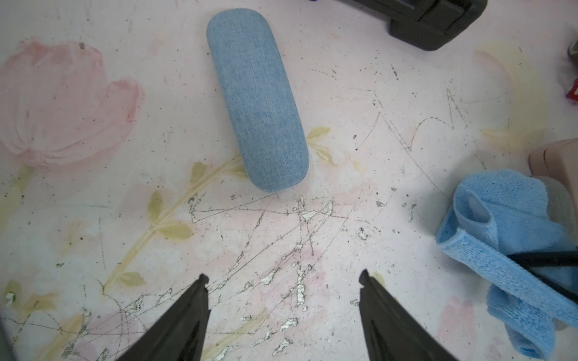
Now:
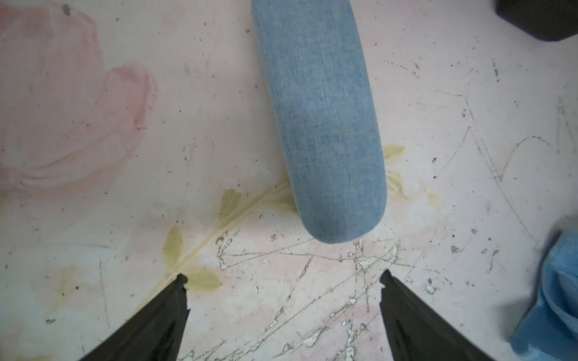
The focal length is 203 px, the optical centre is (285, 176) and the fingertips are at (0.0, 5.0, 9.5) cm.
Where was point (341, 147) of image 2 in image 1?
[269, 120]
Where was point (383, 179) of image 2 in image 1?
[302, 142]
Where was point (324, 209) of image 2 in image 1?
[260, 163]
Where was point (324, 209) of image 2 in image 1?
[261, 163]
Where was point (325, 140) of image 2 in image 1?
[257, 115]
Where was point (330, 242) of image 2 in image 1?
[275, 196]
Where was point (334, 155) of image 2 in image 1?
[264, 125]
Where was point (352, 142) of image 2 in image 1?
[276, 116]
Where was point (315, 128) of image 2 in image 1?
[249, 108]
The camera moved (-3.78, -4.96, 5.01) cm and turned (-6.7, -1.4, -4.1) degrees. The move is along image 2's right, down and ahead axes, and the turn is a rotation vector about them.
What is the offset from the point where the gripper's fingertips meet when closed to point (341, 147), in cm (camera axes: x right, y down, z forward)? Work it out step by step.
In image 1: (269, 120)
Lens distortion: small
With the camera's turn undone = (269, 120) rotated by (6.7, 1.4, 4.1) degrees = (279, 93)
Disparity in x = 279 - 341 = -62 px
Pixels from centre = 279 - 285 = -6 px
Depth = (focal length · move right - pixels from centre · move ahead) / disparity = (203 · (-3.78) - (-6) · 5.01) / (-62) = (-767.34 - (-30.06)) / (-62) = -737.28 / (-62) = 11.9 cm
Right of the camera = (x - centre x) · depth / focal length = (341 - 285) · 11.9 / 203 = 3.3 cm
Down from the camera = (y - centre y) · depth / focal length = (147 - 176) · 11.9 / 203 = -1.7 cm
From the fingertips = (right, down, depth) - fingertips = (3.3, -1.7, 11.9) - (0.0, 5.0, 9.5) = (3.3, -6.7, 2.4) cm
If I closed now, would that point be between the fingertips? no
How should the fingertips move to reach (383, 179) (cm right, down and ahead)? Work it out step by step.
In image 1: (302, 142)
Lens distortion: small
With the camera's turn undone = (302, 142) rotated by (6.7, 1.4, 4.1) degrees = (311, 118)
Disparity in x = 311 - 383 = -72 px
Pixels from centre = 311 - 285 = 26 px
Depth = (focal length · move right - pixels from centre · move ahead) / disparity = (203 · (-3.78) - 26 · 5.01) / (-72) = (-767.34 - 130.26) / (-72) = -897.6 / (-72) = 12.5 cm
Right of the camera = (x - centre x) · depth / focal length = (383 - 285) · 12.5 / 203 = 6.0 cm
Down from the camera = (y - centre y) · depth / focal length = (179 - 176) · 12.5 / 203 = 0.2 cm
From the fingertips = (right, down, depth) - fingertips = (6.0, 0.2, 12.5) - (0.0, 5.0, 9.5) = (6.0, -4.8, 3.0) cm
If I closed now, would that point be between the fingertips? no
